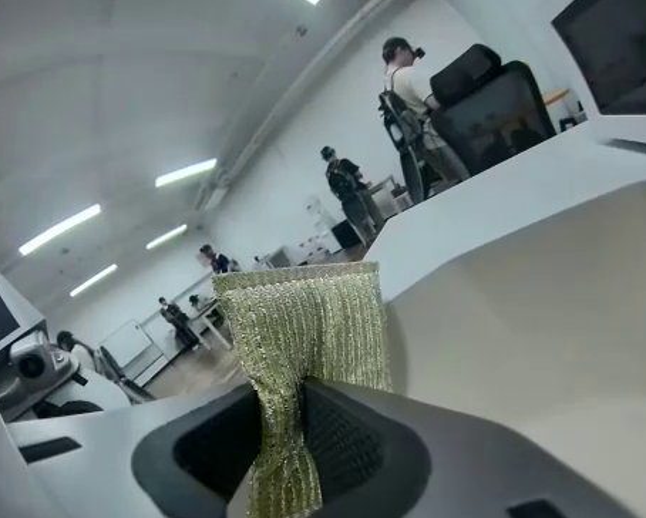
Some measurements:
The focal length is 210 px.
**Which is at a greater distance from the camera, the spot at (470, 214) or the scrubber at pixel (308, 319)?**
the spot at (470, 214)

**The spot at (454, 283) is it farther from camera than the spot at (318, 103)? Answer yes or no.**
no

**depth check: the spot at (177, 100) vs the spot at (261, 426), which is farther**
the spot at (177, 100)

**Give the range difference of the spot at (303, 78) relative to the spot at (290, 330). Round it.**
288cm

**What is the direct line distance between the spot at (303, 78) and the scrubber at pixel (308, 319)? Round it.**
413cm

